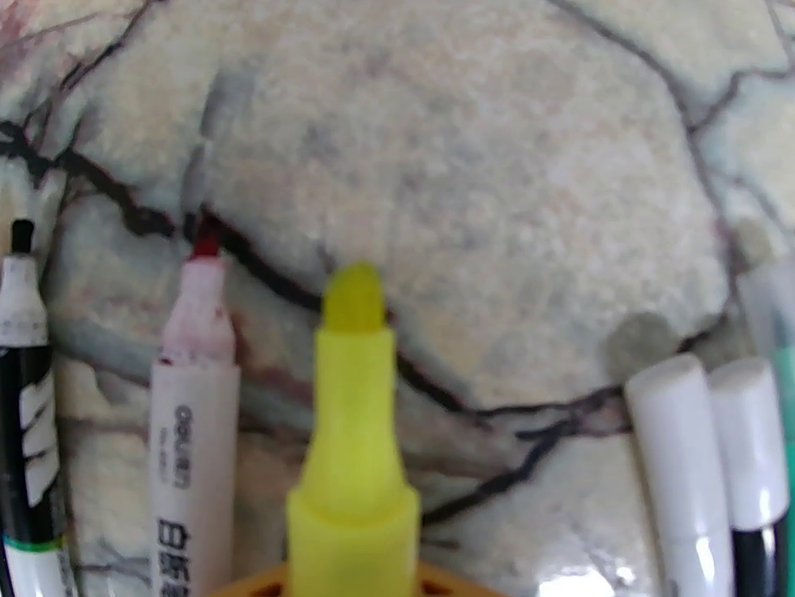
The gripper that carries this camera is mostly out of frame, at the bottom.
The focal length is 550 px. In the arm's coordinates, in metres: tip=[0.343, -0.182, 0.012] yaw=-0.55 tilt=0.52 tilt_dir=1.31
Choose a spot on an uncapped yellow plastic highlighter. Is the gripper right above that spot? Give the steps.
Uncapped yellow plastic highlighter: pixel (353, 435)
Going straight down, the gripper lands at: (327, 554)
Gap right in the picture: about 0.008 m
Gap up in the picture: about 0.032 m
Picture right, in the arm's axes = (cos(yaw), sin(yaw)) = (cos(-0.55), sin(-0.55)) = (0.853, -0.523)
Picture up, in the arm's axes = (-sin(yaw), cos(yaw)) = (0.523, 0.853)
Move = gap right * picture right + gap up * picture up = 0.008 * (0.853, -0.523) + 0.032 * (0.523, 0.853) = (0.024, 0.023) m
Target = tip + move = (0.343, -0.182) + (0.024, 0.023) = (0.367, -0.159) m
Distance to move = sqrt(0.024^2 + 0.023^2) = 0.033 m
Lined up (within 0.02 m)? 0.033 >= 0.02, so no
